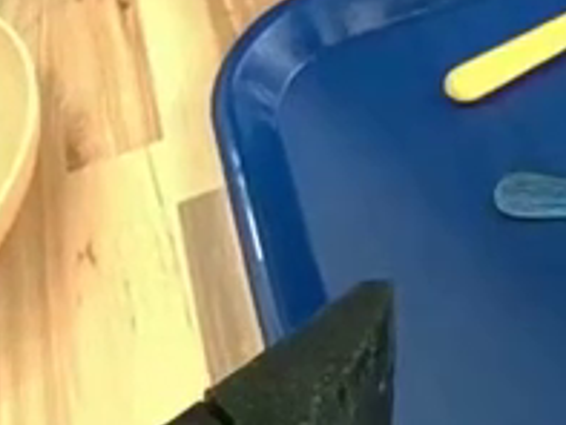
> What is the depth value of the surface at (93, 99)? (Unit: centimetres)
It's 44.5 cm away.
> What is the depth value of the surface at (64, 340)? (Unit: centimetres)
It's 36.3 cm away.
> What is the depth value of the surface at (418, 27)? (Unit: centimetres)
It's 41.1 cm away.
